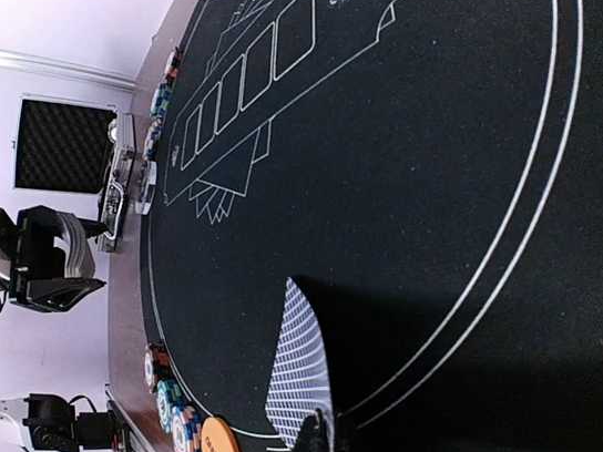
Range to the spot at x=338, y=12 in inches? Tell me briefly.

5.4 in from the camera.

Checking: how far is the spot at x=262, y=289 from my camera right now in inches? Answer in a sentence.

The spot at x=262, y=289 sits about 6.2 in away.

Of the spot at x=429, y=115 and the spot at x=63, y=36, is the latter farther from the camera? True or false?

true

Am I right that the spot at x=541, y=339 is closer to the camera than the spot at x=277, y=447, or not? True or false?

true

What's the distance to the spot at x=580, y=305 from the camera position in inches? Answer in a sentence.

The spot at x=580, y=305 sits about 2.3 in away.

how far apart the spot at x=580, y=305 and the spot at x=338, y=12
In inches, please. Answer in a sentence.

I get 5.4 in.

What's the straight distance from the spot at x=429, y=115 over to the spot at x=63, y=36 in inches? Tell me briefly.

Somewhere around 36.0 in.

